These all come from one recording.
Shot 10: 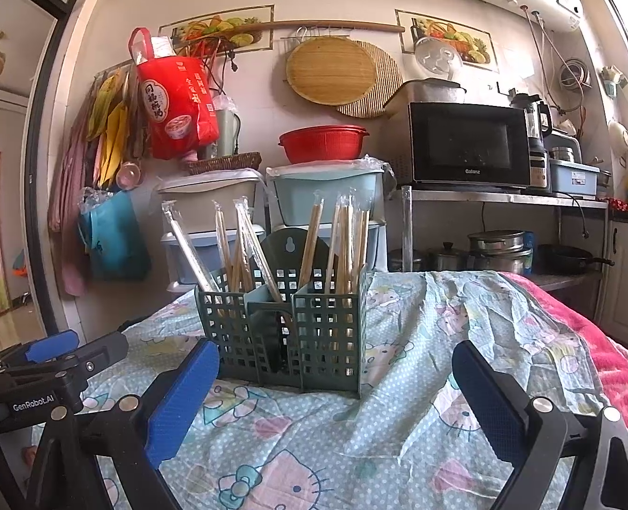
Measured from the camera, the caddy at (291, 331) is 27 cm away.
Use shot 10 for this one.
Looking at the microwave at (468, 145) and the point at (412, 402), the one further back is the microwave at (468, 145).
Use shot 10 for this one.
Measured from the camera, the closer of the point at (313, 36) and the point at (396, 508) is the point at (396, 508).
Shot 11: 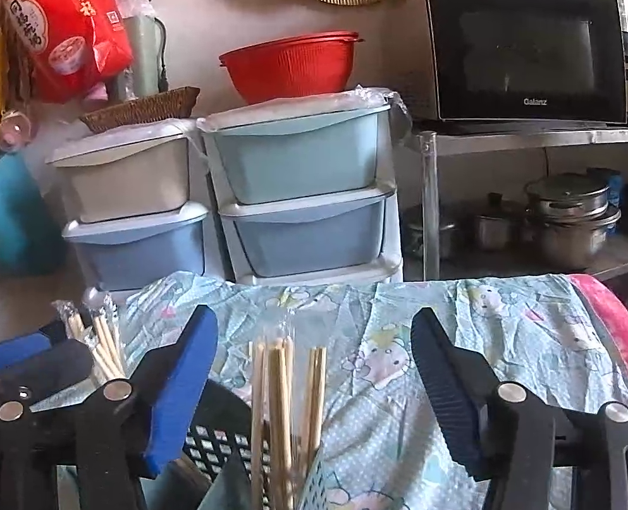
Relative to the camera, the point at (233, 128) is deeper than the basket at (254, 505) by 41 cm.
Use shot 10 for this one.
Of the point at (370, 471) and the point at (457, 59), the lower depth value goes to the point at (370, 471).
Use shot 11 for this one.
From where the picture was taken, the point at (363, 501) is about 28 cm away.
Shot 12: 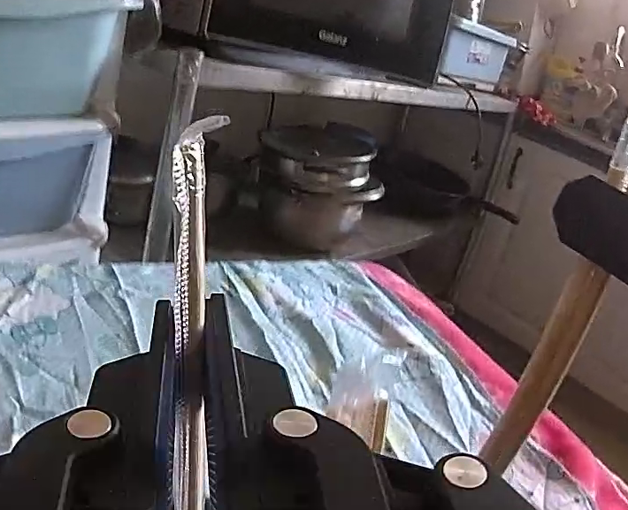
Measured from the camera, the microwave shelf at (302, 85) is 76 cm away.
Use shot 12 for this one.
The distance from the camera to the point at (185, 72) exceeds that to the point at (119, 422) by 53 cm.
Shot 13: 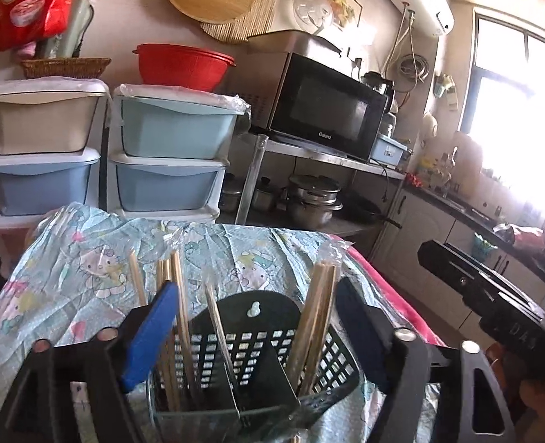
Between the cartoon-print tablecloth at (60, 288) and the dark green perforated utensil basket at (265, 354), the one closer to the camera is the dark green perforated utensil basket.
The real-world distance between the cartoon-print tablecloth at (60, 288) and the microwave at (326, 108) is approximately 81 cm.
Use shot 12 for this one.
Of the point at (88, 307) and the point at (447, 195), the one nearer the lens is the point at (88, 307).
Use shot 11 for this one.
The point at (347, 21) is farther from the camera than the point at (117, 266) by 12 cm.
